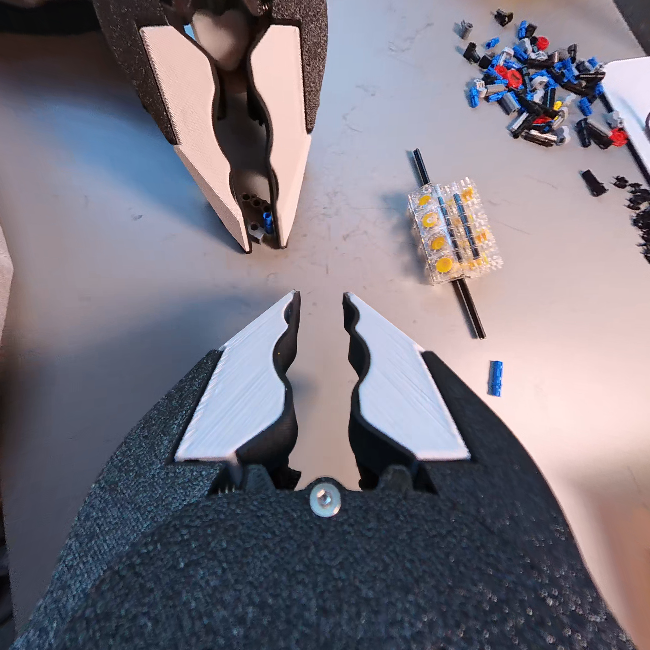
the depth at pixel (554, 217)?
~21.9 centimetres
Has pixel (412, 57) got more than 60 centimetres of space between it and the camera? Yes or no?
no
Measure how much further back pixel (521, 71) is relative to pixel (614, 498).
~6.3 centimetres
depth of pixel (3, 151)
~17.6 centimetres
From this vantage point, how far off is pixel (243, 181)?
~19.3 centimetres
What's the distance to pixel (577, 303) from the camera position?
~20.5 centimetres
